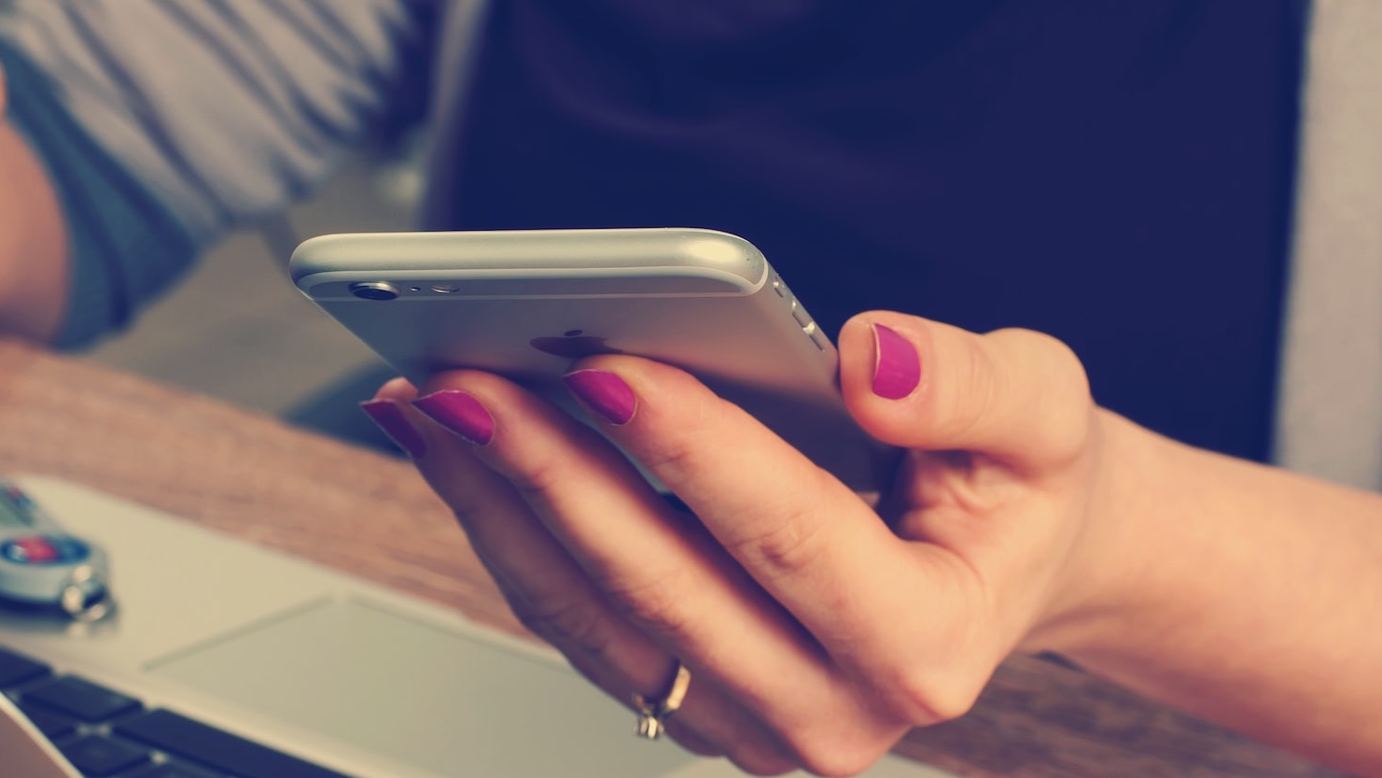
nearer of the laptop trackpad and the silver smartphone: silver smartphone
the spot at <944, 263> z-depth (cm): 75.0
true distance the silver smartphone at <597, 315> to the laptop trackpad at <428, 700> (cm): 15.1
